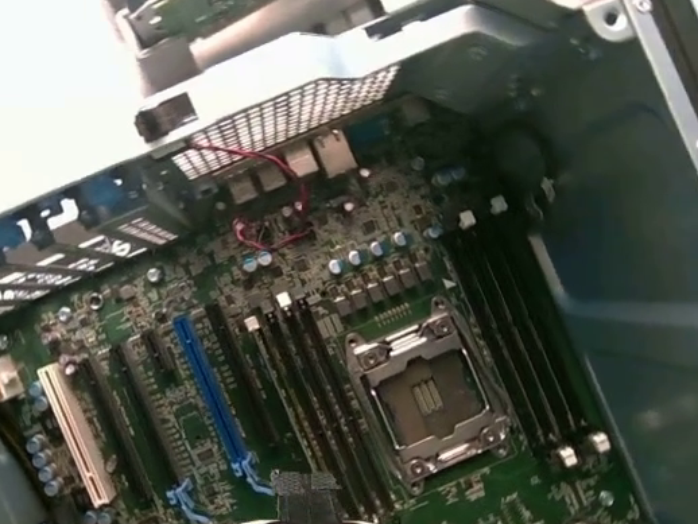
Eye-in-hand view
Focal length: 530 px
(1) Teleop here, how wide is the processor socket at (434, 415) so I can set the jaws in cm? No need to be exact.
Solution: 7
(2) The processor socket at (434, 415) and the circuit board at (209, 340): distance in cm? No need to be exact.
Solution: 14
